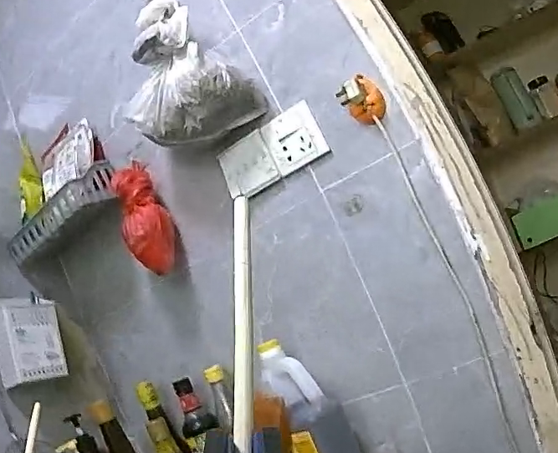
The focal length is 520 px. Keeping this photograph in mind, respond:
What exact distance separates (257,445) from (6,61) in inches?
50.40

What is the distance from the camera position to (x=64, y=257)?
1.011 metres

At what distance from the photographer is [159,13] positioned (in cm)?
78.1

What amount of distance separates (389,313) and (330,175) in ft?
0.691

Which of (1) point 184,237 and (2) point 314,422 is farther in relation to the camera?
(1) point 184,237

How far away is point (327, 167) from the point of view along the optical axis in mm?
734

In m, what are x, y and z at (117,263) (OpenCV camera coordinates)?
(-0.304, 0.066, 0.939)

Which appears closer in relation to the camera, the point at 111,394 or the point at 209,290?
the point at 209,290

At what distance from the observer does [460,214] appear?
65.5cm

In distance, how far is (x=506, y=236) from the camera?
67.3cm

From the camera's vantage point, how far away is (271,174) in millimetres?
768

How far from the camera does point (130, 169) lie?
2.813ft

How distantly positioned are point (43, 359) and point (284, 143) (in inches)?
21.50

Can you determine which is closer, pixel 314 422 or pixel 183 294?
pixel 314 422

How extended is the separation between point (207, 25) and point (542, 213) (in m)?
1.325

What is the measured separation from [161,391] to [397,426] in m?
0.443

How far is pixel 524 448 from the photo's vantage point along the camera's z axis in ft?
1.995

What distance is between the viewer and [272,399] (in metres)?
0.682

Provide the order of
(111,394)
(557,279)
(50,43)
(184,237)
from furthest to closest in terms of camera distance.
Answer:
(557,279) > (50,43) > (111,394) > (184,237)

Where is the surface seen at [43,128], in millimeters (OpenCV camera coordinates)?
(-503, -230, 1030)

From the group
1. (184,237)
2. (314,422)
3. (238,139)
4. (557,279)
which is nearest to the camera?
(314,422)

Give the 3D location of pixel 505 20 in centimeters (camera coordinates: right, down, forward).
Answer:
(90.7, -85.2, 180.6)

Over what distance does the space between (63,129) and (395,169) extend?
682 mm
